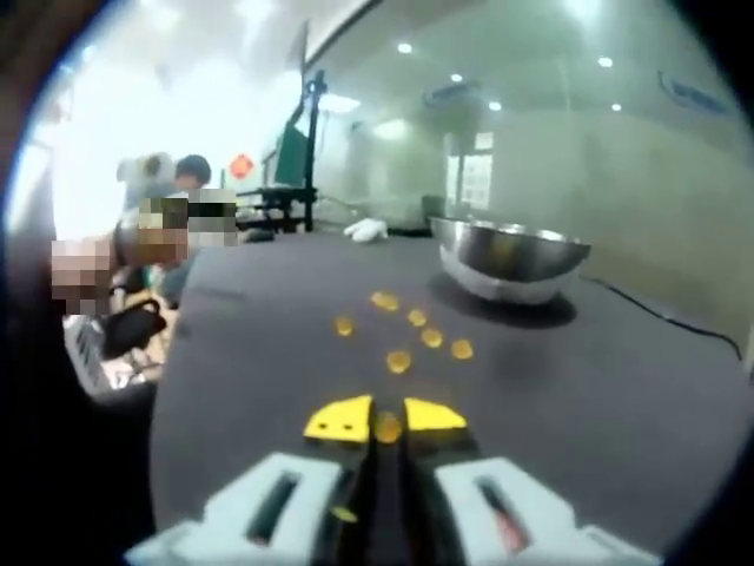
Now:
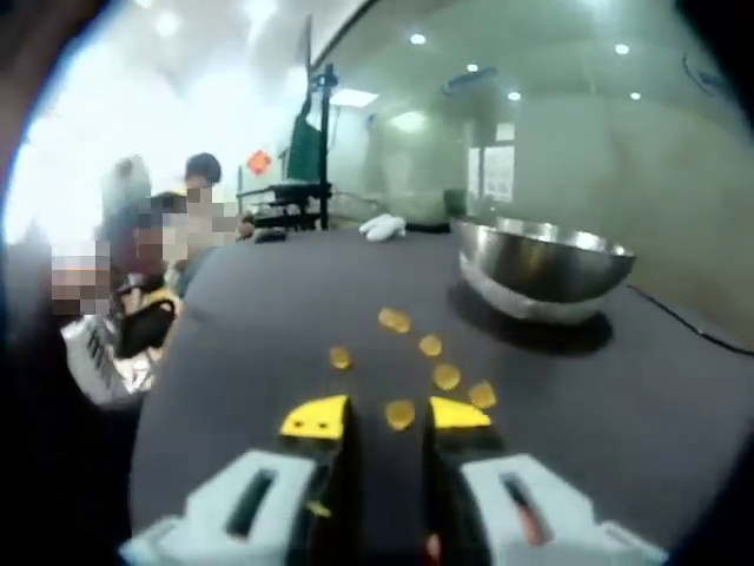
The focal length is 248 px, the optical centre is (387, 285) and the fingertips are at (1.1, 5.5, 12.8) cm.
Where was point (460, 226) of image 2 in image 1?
[439, 223]
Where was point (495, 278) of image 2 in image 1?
[469, 264]
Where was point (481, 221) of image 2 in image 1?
[458, 219]
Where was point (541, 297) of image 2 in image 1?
[507, 278]
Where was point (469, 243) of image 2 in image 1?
[448, 237]
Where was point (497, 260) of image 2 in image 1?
[471, 249]
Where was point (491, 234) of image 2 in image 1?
[467, 228]
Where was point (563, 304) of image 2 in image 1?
[525, 283]
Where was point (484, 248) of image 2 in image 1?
[461, 240]
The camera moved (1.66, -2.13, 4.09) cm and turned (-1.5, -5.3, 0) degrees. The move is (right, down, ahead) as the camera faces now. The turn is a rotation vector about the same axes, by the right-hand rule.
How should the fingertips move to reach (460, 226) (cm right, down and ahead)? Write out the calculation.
Same point in image 1: (439, 223)
Lens distortion: small
Corrected for the turn = (439, 223) rotated by (1.5, 5.3, 0) degrees = (464, 214)
Shift in y = 214 − 226 = -12 px
Pixels from centre = 214 − 285 = -71 px
Depth = (focal length × move down − pixels from centre × move ahead) ÷ shift = (248 × (-2.13) − (-71) × 4.09) ÷ (-12) = (-528.24 − (-290.39)) ÷ (-12) = -237.85 ÷ (-12) = 19.8 cm
Right of the camera ≈ 6.1 cm
Down from the camera ≈ -4.9 cm
Offset = (right, down, depth) − fingertips = (6.1, -4.9, 19.8) − (1.1, 5.5, 12.8) = (5.0, -10.4, 7.0) cm
Between the fingers? no
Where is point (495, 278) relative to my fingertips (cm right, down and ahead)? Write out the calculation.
Same point in image 1: (469, 264)
Lens distortion: too large to triangulate
Estimated depth ≈ 18.2 cm
Right of the camera ≈ 8.4 cm
Down from the camera ≈ -0.5 cm
Offset = (right, down, depth) − fingertips = (8.4, -0.5, 18.2) − (1.1, 5.5, 12.8) = (7.3, -6.0, 5.4) cm
Between the fingers? no
